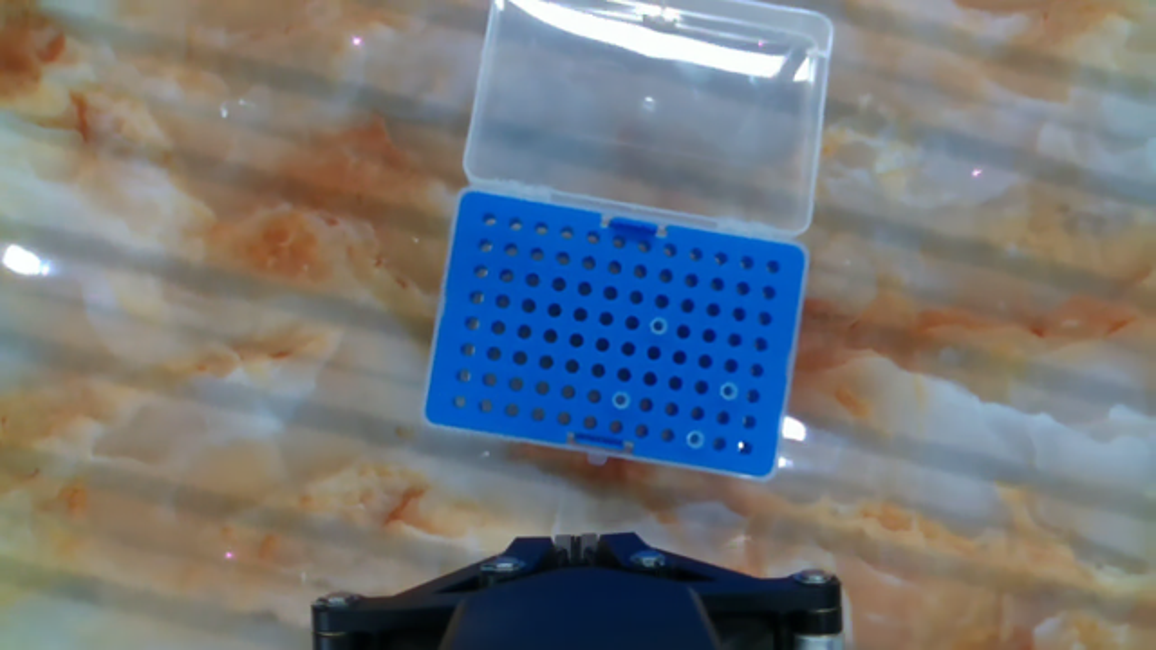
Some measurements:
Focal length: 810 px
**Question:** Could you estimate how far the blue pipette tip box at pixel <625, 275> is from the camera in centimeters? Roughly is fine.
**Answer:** 28cm

